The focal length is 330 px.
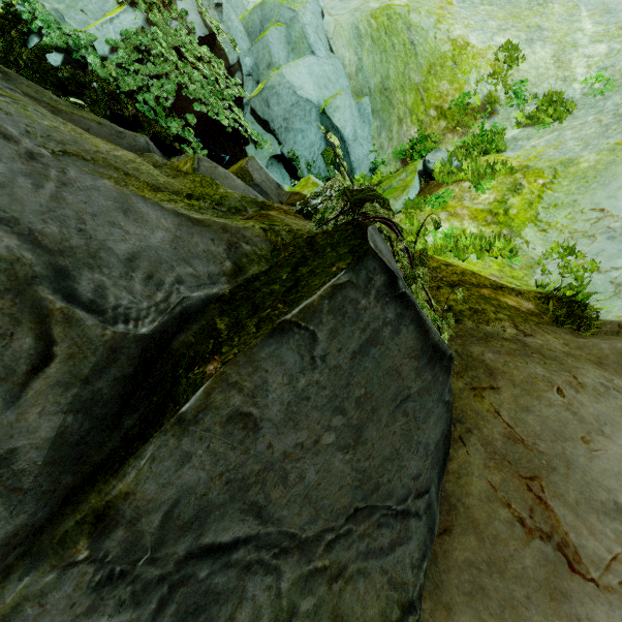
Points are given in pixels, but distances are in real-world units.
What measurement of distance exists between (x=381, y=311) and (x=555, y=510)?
236 centimetres

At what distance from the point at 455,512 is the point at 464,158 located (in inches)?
336

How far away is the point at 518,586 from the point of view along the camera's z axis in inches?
91.2

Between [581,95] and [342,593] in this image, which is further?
[581,95]

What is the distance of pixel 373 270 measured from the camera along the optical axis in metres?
1.43

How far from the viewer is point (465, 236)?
23.0ft

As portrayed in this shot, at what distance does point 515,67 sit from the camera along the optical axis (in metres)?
10.1

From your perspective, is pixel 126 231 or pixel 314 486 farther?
pixel 314 486

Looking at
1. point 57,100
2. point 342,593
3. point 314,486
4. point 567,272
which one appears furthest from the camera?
point 567,272

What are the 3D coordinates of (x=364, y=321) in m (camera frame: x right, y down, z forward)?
(0.23, 0.05, 1.43)

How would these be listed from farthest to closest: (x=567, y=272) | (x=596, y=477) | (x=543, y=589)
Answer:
1. (x=567, y=272)
2. (x=596, y=477)
3. (x=543, y=589)

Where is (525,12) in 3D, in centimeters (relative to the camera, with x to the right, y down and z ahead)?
(701, -970, 1081)

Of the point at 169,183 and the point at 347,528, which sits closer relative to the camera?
the point at 347,528

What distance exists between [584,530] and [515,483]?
0.59m

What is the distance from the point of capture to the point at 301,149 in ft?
41.1

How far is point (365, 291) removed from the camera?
141 centimetres

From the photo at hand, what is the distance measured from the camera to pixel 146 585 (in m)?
1.13

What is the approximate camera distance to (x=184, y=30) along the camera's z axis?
7926mm

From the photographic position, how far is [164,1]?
7605 mm

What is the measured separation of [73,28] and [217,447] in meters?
9.69

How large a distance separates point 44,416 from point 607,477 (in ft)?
12.3

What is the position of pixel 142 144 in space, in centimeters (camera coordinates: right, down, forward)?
(-272, -268, 547)

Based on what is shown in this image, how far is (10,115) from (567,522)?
18.7ft
